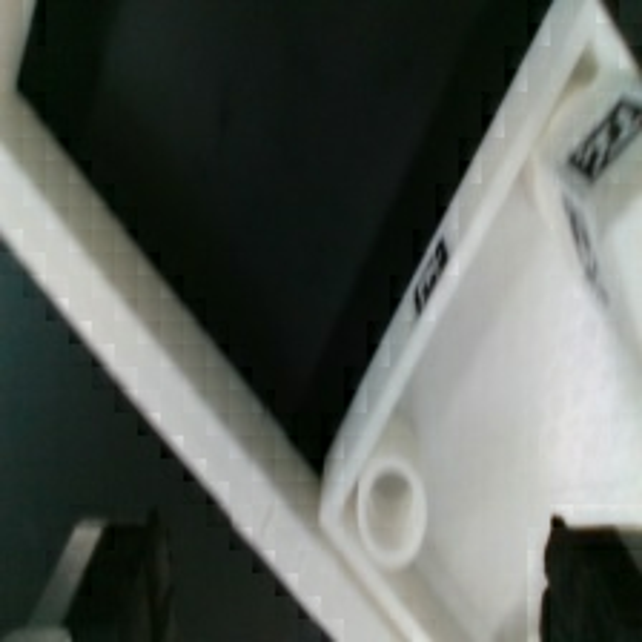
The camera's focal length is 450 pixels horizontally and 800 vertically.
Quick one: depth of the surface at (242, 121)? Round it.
Roughly 21 cm.
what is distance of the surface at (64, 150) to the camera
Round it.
It's roughly 22 cm from the lens.
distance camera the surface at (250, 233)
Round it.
Looks like 22 cm.
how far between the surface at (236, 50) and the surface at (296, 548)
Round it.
About 14 cm, straight-line.
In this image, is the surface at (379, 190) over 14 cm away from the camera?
yes
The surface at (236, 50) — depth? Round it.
Somewhere near 21 cm.
